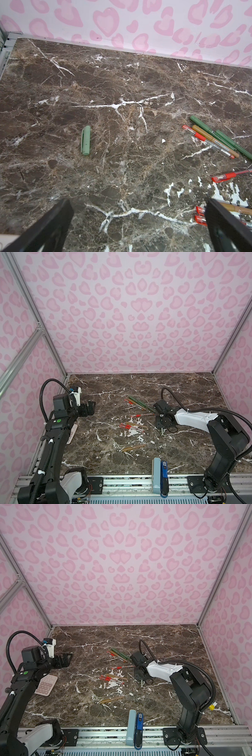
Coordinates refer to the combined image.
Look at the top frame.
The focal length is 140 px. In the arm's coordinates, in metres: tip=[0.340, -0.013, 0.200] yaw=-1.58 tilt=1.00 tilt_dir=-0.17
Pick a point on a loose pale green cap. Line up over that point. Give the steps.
Loose pale green cap: at (85, 140)
Where the gripper would land: (114, 208)
Error right in the image ≈ -0.066 m
Error up in the image ≈ 0.114 m
Image right, in the arm's axes = (cos(yaw), sin(yaw)) = (cos(-1.58), sin(-1.58)) = (-0.009, -1.000)
Image up, in the arm's axes = (-sin(yaw), cos(yaw)) = (1.000, -0.009)
Move = error right × image right + error up × image up = -0.066 × (-0.009, -1.000) + 0.114 × (1.000, -0.009) = (0.115, 0.065) m
New position = tip + move = (0.340, -0.013) + (0.115, 0.065) = (0.455, 0.052) m
Distance to move = √(0.115² + 0.065²) = 0.132 m
Already lined up (within 0.02 m)? 0.132 ≥ 0.02, so no
